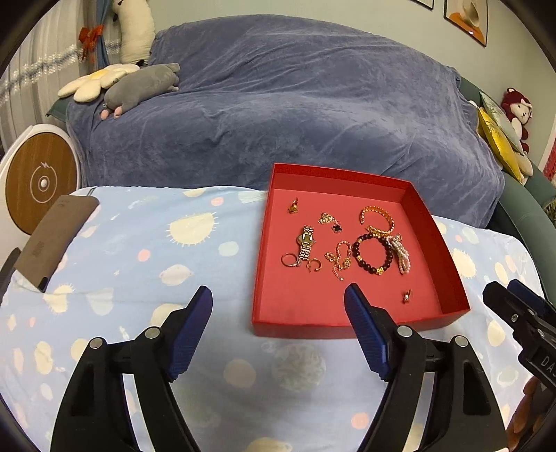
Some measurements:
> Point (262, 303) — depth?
Around 21.7 cm
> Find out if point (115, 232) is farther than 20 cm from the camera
Yes
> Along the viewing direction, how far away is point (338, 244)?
Around 27.7 cm
